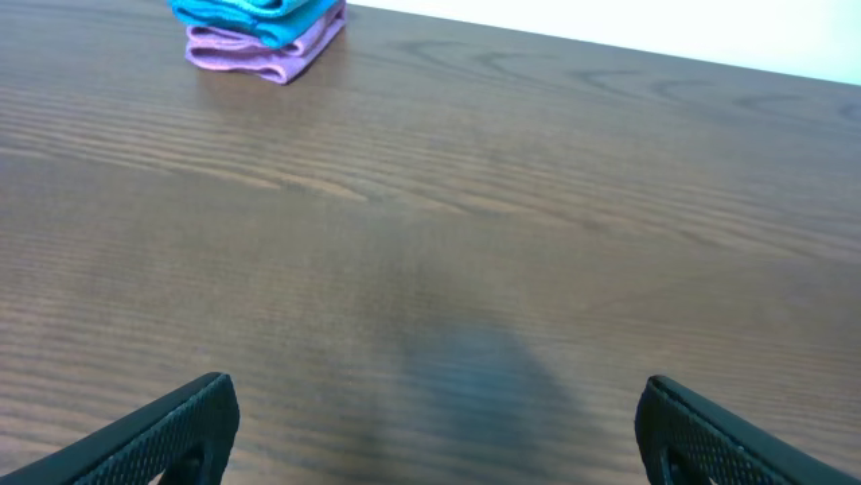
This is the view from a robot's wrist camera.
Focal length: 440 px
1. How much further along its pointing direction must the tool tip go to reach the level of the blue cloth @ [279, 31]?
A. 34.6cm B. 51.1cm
A. 34.6cm
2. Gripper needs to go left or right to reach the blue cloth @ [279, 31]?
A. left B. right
A. left
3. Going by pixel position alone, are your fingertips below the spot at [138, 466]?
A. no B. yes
A. no
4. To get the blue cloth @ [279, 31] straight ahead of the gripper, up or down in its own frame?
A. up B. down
A. up
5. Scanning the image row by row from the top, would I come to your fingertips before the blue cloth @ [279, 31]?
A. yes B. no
B. no
